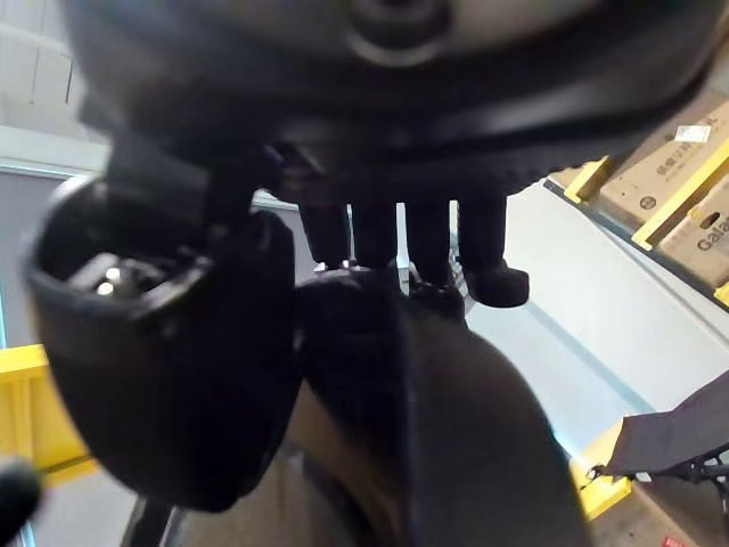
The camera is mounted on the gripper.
In this image, which is closer: the point at column 171, row 103 or the point at column 302, row 417?

The point at column 171, row 103.

Which is closest to the camera between the point at column 158, row 82 and the point at column 440, row 227?

The point at column 158, row 82.

At what distance from the camera does the point at column 710, row 50 appear in inches? Round it.

2 inches.

Between the point at column 294, row 73 and the point at column 305, row 475, which is at greater depth?

The point at column 305, row 475.

Report the point-to-point distance between the point at column 305, row 475 and the point at column 710, row 50. [inches] Round it.

4 inches.

